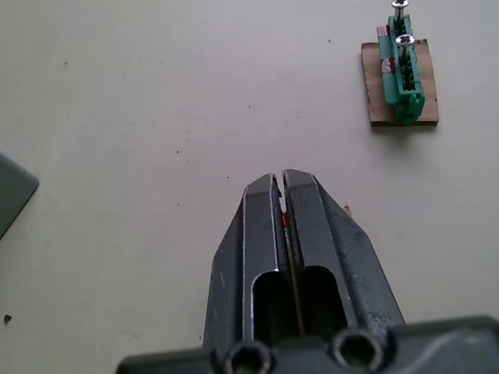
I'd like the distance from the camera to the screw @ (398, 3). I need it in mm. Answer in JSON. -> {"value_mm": 135}
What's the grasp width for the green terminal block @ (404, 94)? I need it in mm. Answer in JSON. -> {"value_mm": 13}
